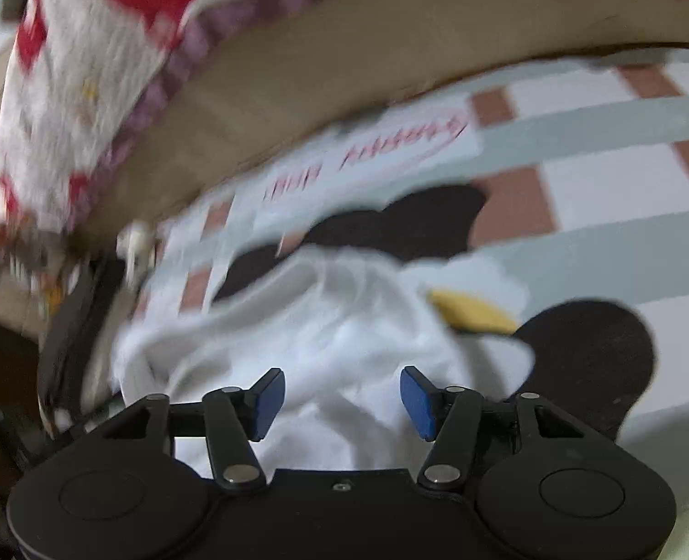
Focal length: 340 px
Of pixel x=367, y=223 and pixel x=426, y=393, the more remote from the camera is pixel x=367, y=223.
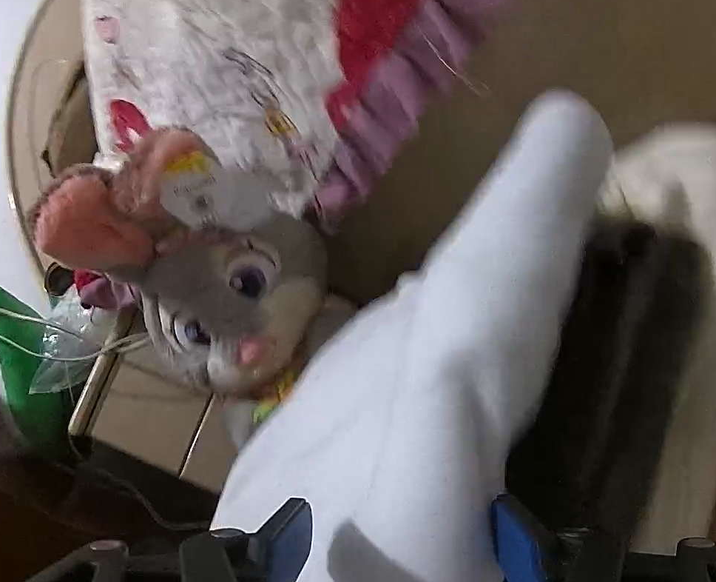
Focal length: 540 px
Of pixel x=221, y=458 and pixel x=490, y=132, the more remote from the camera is pixel x=221, y=458.
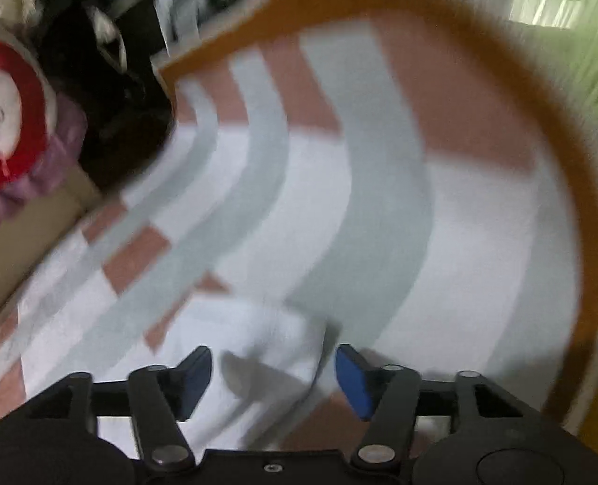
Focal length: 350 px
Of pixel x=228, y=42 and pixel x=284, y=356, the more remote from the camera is pixel x=228, y=42.
